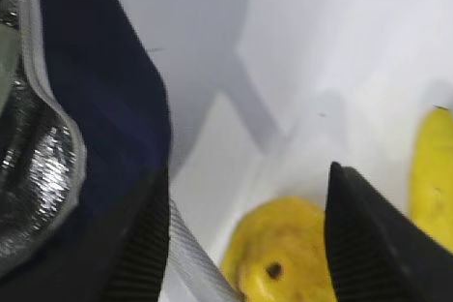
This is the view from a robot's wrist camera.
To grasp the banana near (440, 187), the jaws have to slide right.
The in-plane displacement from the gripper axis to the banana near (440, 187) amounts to 0.092 m right and 0.054 m down.
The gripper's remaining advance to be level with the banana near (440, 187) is 0.082 m.
